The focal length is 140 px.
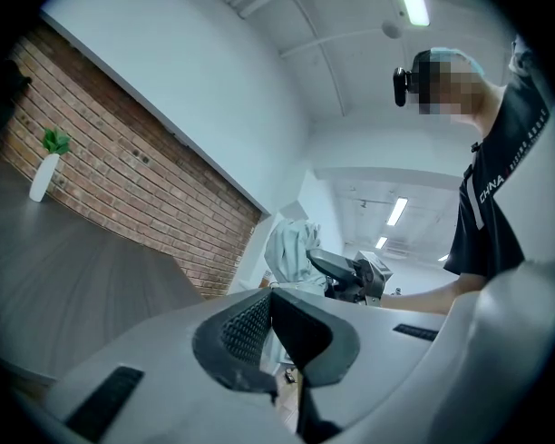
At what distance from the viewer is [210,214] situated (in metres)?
0.99

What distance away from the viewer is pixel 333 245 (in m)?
4.30

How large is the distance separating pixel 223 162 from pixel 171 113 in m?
0.45

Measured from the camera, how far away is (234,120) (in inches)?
33.92

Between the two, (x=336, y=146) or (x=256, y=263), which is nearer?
(x=256, y=263)

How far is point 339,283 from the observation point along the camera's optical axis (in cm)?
20.2

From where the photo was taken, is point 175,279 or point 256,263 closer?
point 175,279

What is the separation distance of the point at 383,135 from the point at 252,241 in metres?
2.01

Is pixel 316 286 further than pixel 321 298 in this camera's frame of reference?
Yes

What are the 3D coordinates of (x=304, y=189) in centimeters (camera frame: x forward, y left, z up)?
(142.0, -28.5, 34.7)

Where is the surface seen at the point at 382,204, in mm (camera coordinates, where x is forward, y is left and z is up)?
(3103, -2750, 455)

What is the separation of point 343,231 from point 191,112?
18.862 ft

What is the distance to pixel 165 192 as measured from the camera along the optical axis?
0.70m

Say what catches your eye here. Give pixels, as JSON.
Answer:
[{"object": "ceiling strip light", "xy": [414, 7]}]

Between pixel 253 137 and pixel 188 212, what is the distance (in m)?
0.80

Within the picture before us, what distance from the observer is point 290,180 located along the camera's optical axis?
1.46m

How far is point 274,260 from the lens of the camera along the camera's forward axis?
20.3 centimetres

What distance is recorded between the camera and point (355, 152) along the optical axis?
54.97 inches
